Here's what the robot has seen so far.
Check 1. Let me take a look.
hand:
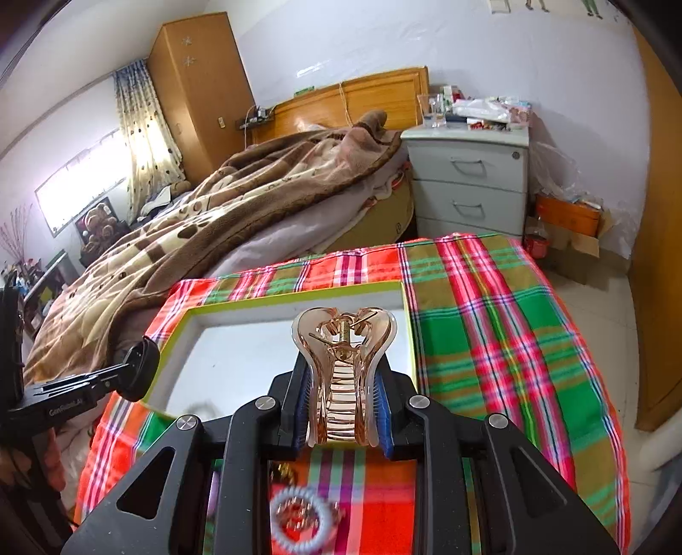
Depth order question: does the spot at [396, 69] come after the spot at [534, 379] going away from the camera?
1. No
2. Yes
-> 2
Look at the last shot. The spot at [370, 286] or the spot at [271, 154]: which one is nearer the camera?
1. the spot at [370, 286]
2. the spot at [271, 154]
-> 1
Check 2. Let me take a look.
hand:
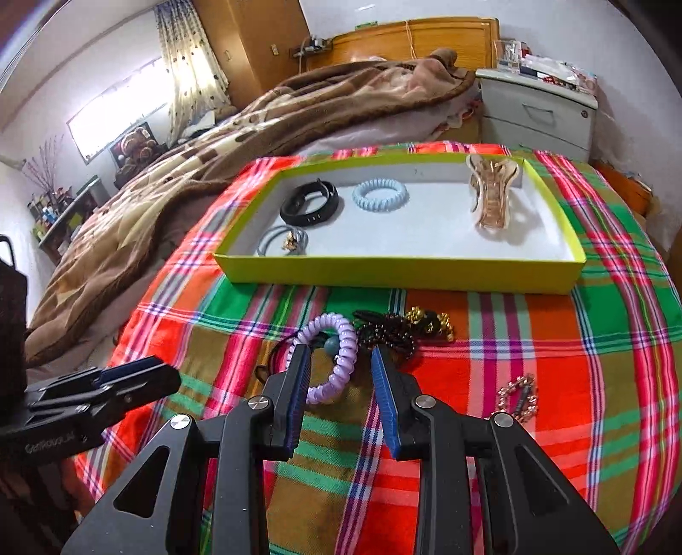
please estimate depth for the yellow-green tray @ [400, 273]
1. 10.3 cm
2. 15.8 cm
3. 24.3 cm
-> 2
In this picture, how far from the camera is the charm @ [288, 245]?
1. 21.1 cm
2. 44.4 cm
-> 1
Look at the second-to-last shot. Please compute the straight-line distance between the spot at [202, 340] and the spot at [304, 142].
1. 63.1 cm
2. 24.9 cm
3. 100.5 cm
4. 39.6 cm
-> 3
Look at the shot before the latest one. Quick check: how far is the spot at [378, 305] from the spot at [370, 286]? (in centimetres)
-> 2.3 cm
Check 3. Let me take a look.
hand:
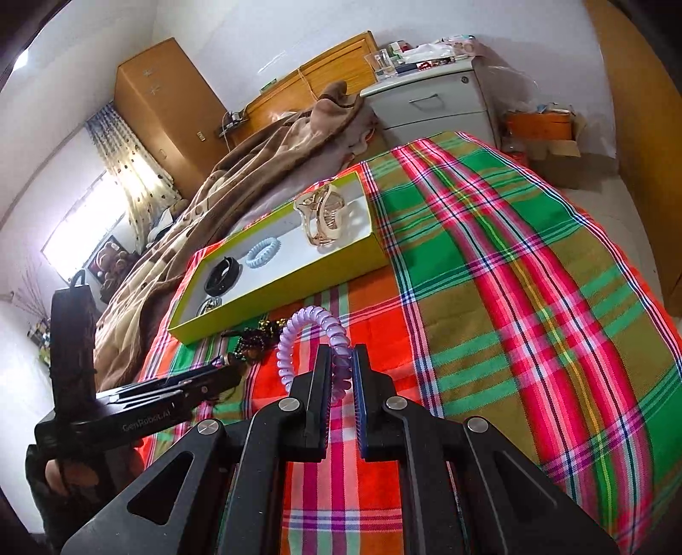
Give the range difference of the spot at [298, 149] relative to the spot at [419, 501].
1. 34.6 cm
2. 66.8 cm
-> 2
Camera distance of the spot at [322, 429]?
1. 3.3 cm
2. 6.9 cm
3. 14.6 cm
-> 2
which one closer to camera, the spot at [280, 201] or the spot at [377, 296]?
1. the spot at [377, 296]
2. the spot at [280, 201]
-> 1
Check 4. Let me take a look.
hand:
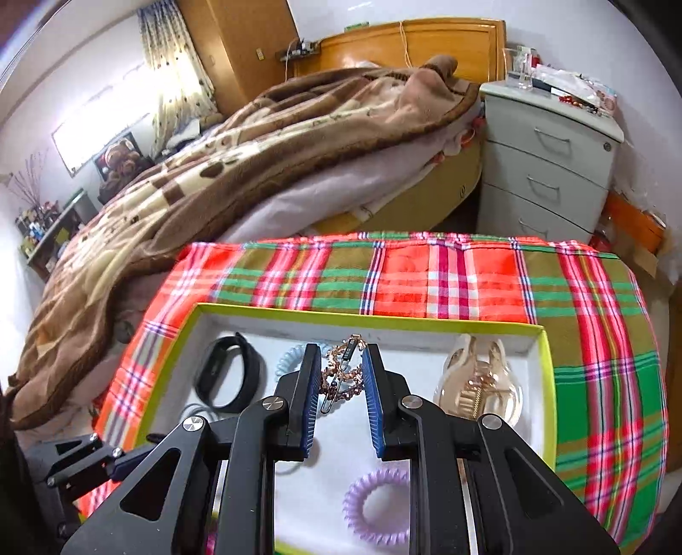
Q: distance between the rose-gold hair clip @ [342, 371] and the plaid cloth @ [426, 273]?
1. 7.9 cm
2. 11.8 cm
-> 2
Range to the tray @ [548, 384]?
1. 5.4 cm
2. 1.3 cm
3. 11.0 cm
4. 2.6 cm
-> 3
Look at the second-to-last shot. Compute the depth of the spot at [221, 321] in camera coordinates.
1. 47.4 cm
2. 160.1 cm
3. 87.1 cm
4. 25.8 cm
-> 4
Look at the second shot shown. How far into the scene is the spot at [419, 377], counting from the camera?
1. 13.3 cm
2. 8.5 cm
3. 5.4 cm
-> 1
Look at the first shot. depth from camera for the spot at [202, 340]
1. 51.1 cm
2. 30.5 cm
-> 2
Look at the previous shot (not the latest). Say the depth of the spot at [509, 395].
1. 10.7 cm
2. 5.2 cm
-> 1
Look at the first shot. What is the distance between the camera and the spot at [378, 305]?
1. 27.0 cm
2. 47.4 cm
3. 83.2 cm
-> 1
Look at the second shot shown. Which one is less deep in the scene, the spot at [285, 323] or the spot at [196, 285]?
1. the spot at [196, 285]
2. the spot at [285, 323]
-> 2
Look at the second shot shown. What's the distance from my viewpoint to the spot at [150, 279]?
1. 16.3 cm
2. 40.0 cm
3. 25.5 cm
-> 2
